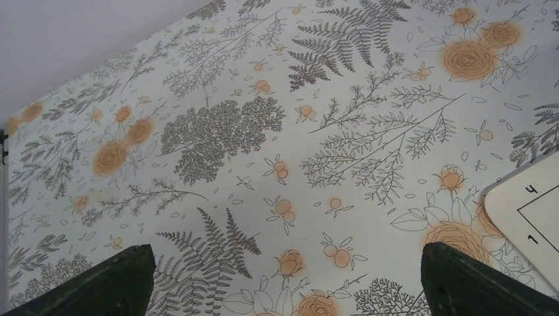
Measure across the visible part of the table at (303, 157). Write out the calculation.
Actual size ≈ 52.1 cm
Opposite edges: (9, 157), (534, 157)
Size in pixels = 534 − 9 = 525 px
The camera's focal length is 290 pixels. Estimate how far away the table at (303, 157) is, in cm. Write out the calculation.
Distance = focal length × actual size / size in pixels = 290 × 52.1 / 525 = 28.8 cm
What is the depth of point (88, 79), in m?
0.360
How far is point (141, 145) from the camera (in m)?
0.297
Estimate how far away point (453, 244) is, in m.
0.198
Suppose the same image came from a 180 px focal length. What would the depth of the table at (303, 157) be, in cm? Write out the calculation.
Distance = focal length × actual size / size in pixels = 180 × 52.1 / 525 = 17.9 cm
